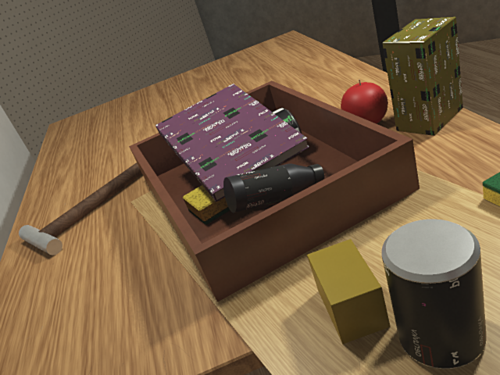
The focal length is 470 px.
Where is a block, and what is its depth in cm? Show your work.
Pixel: (349, 291)
Edges: (333, 244), (367, 335)
Apparent size = √((367 − 333)² + (335 − 244)²) = 97 px
Physical size ≈ 9.4 cm
Depth = focal length × physical size / apparent size = 470 × 9.4 / 97 = 45.5 cm
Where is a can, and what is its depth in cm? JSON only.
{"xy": [437, 292], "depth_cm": 35.4}
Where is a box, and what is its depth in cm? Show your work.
Pixel: (424, 75)
Edges: (418, 19), (427, 134)
Apparent size = √((427 − 418)² + (134 − 19)²) = 115 px
Physical size ≈ 17.6 cm
Depth = focal length × physical size / apparent size = 470 × 17.6 / 115 = 71.9 cm
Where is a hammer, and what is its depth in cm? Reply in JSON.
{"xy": [76, 213], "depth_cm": 82.7}
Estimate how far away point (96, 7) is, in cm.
325.1
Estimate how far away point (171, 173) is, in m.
0.88
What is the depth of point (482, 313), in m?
0.38
